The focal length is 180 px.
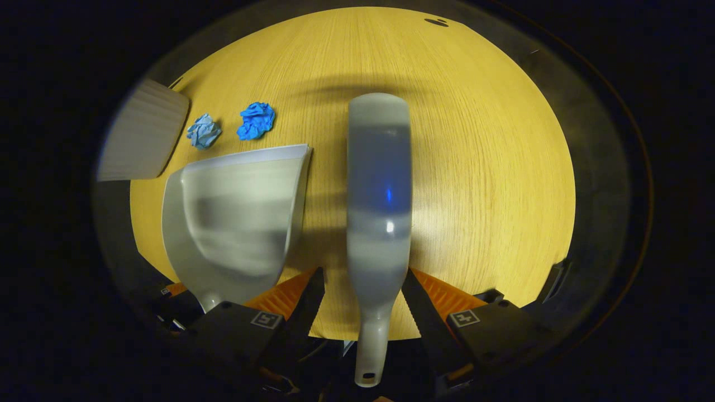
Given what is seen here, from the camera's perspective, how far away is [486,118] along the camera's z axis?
131mm

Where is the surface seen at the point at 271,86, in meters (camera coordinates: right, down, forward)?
(-0.097, -0.148, 0.139)

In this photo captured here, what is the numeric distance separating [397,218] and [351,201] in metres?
0.030

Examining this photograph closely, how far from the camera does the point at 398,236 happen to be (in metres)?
0.103

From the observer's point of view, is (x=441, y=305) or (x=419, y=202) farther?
(x=419, y=202)

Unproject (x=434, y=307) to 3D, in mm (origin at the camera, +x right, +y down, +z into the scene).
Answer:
(43, 65, 79)

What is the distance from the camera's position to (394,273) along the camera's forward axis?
10.6 cm

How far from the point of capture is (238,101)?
0.140 m

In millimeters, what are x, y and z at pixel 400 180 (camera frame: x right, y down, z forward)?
(24, -16, 101)

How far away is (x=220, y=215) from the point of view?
14.5cm

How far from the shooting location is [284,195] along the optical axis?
14.1 cm

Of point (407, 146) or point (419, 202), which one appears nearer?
point (407, 146)

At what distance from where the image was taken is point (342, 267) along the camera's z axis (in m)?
0.147

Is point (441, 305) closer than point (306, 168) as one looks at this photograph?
Yes

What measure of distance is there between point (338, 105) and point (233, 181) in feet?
0.425

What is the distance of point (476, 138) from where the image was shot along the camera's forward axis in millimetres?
133

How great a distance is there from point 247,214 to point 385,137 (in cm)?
13.9

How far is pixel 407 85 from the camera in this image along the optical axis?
135 mm

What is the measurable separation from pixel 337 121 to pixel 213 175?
0.474ft

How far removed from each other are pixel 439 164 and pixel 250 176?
0.168m

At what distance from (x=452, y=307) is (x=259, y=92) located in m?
0.273
